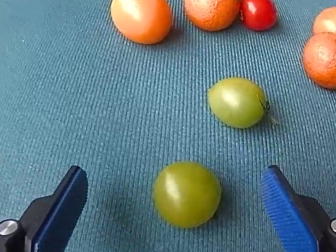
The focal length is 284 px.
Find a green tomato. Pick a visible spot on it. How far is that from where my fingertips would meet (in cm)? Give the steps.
Where the fingertips would meet: pixel (171, 171), depth ≈ 13.1 cm
Green tomato: pixel (187, 194), depth ≈ 11.1 cm
Forward = object depth − fingertip depth = 11.1 − 13.1 = -2.0 cm
Right of the fingertips ≈ 0.7 cm
Down from the fingertips ≈ 0.5 cm
Distance = √(forward² + right² + down²) = √((-2.0)² + 0.7² + 0.5²) = 2.2 cm
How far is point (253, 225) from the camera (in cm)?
12.6
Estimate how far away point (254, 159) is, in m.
0.147
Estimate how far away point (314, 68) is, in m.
0.165
